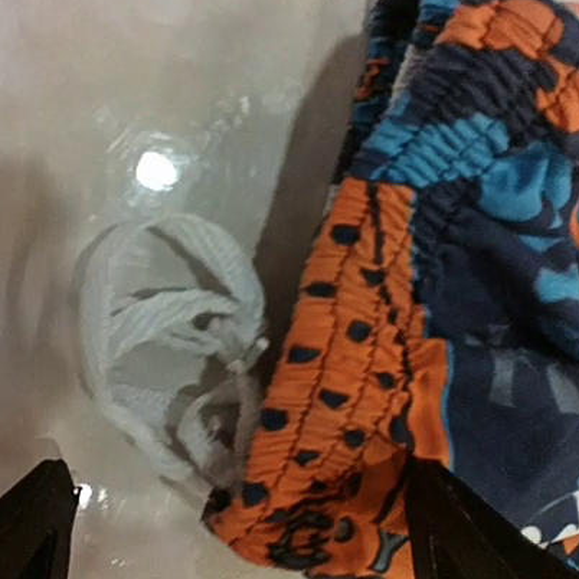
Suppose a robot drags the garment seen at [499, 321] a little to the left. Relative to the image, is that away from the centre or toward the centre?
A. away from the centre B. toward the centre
B
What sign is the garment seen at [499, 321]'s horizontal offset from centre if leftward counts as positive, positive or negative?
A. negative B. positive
A
